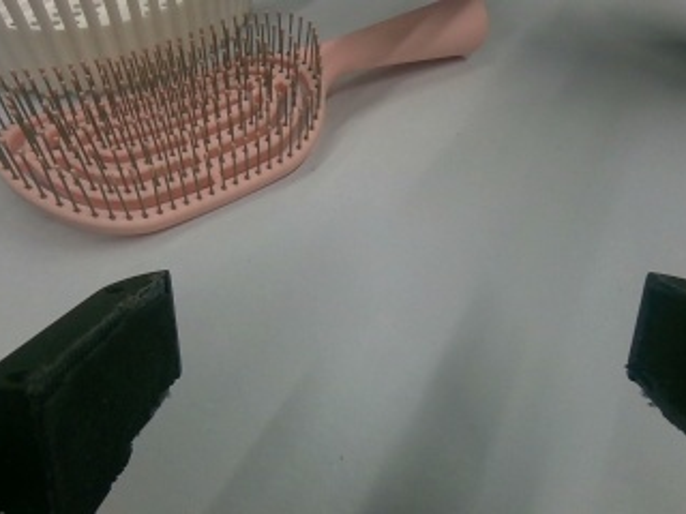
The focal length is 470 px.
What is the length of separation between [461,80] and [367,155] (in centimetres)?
8.5

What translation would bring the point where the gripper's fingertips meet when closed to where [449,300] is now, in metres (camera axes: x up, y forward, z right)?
(-0.008, 0.049, 0.023)

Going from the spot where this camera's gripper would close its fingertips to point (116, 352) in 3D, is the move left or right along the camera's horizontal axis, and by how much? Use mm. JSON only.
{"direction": "left", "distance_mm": 49}

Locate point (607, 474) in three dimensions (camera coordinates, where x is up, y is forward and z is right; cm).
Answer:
(-6.4, 13.2, 7.8)

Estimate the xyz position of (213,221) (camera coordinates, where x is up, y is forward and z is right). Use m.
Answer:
(0.013, 0.172, -0.047)

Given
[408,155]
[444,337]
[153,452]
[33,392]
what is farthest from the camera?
[408,155]

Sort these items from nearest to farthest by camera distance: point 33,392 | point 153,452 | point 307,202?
point 33,392 < point 153,452 < point 307,202

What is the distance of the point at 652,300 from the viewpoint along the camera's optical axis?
0.227 feet

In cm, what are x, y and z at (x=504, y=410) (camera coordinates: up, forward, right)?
(-4.7, 14.1, 5.0)

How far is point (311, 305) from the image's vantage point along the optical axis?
156mm

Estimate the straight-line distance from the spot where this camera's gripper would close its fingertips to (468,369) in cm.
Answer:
5.2

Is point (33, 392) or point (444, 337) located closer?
point (33, 392)

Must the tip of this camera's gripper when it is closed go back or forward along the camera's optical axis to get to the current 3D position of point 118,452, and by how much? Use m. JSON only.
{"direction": "back", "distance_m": 0.038}

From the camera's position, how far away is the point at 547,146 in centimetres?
22.0

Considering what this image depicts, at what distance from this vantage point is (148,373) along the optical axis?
8.1 centimetres

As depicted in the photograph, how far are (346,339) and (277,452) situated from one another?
0.040m

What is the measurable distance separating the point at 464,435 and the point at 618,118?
0.649 feet

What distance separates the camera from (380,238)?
0.176m

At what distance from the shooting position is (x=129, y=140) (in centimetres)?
17.3

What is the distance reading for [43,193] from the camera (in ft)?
0.509

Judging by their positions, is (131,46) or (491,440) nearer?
(491,440)

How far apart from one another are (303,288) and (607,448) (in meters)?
0.107

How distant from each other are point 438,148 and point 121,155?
5.10 inches

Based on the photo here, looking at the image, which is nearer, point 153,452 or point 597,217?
point 153,452

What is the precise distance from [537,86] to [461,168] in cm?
8.9

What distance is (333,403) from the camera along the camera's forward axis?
0.451 feet

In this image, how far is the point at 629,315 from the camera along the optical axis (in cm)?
16.6
